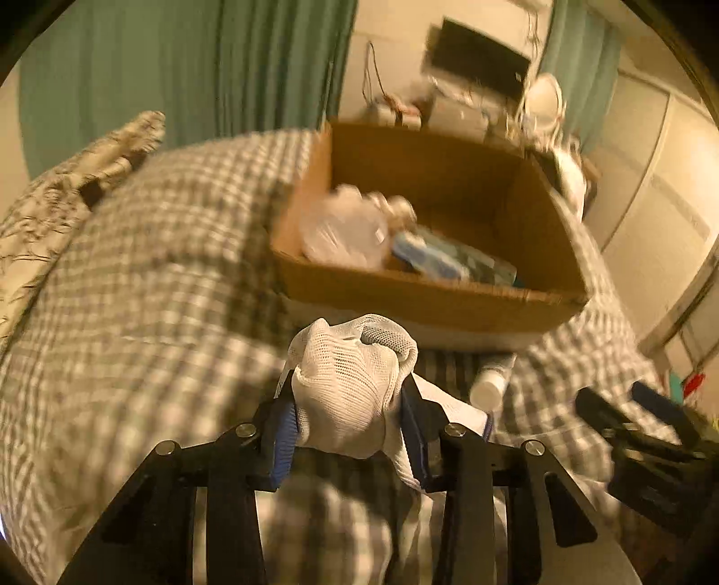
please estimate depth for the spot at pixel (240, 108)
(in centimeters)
Somewhere near 152.7 cm.
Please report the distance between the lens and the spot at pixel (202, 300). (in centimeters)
18.5 cm, roughly.
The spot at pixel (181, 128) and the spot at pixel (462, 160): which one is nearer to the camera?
It looks like the spot at pixel (462, 160) is nearer.
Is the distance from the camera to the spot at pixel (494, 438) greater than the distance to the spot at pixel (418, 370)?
nope
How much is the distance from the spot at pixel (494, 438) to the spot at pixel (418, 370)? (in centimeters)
About 8.7 cm, straight-line.
